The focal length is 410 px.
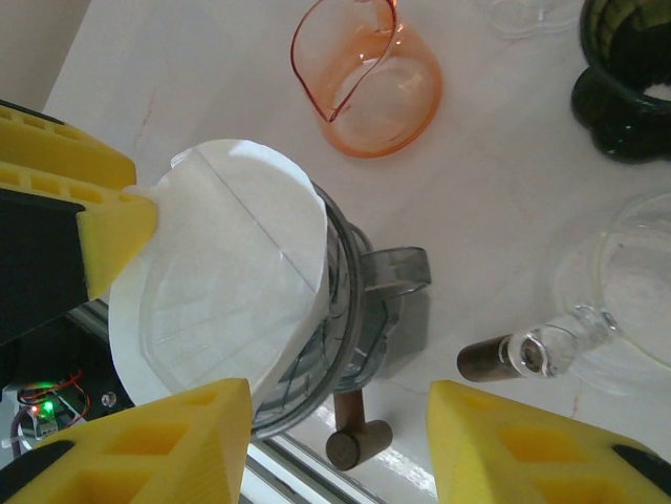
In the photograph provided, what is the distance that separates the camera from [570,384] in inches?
9.94

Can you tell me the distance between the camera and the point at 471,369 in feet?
0.75

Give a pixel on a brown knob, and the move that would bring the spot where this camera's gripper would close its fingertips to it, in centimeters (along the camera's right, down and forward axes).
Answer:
(358, 441), offset (1.1, 6.4, 11.8)

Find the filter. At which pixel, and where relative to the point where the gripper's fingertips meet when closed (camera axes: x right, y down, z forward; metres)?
(224, 273), offset (-0.046, -0.025, 0.074)

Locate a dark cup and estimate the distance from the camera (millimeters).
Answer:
(624, 95), 197 millimeters

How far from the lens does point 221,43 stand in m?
0.43

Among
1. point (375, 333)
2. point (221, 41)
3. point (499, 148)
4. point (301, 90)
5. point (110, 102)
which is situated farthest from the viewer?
point (110, 102)

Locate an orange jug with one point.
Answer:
[367,84]

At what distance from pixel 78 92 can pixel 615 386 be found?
2.079ft

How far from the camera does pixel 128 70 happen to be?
48.6 cm

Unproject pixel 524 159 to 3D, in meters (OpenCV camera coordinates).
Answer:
(0.134, -0.065, 0.287)

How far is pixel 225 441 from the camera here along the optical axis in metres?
0.08

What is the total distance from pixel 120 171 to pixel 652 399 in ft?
1.02

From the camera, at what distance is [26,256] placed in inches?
4.83

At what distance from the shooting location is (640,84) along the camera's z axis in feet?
0.83

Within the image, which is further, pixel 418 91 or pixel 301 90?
pixel 301 90

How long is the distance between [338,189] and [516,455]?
286mm

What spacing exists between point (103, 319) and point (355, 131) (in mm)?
320

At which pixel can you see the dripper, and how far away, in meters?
(351, 315), 0.139 meters

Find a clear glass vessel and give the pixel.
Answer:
(629, 273)

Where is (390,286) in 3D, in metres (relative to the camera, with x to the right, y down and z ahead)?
(0.020, 0.012, 0.148)

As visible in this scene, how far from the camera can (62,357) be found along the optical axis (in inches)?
15.72
